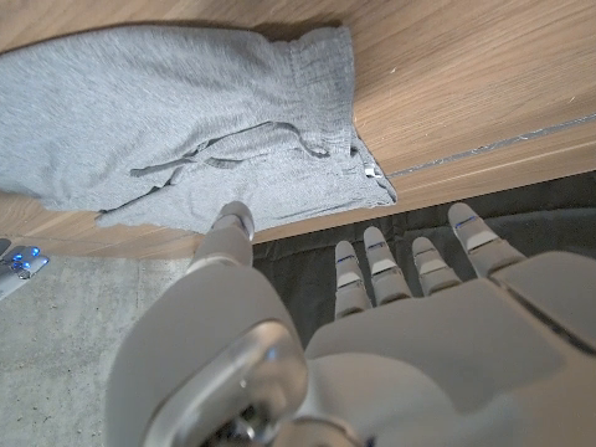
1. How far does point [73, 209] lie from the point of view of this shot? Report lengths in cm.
roughly 43.5 cm
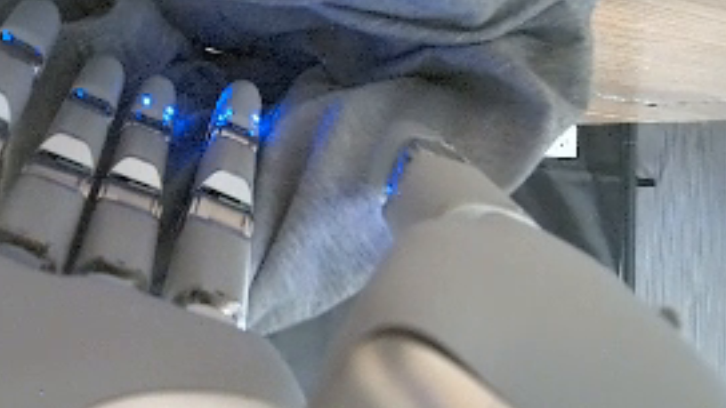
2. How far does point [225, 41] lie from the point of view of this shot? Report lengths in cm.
roughly 15.6 cm
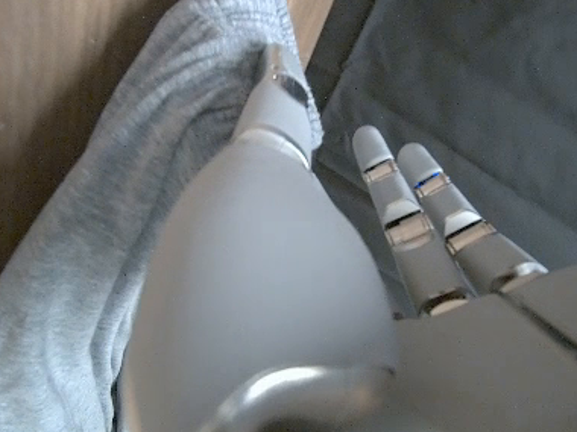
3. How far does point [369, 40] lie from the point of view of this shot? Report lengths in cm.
roughly 45.2 cm
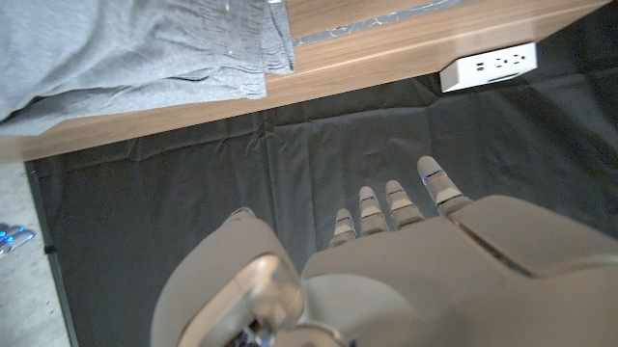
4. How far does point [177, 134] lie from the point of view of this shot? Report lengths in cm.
roughly 58.1 cm
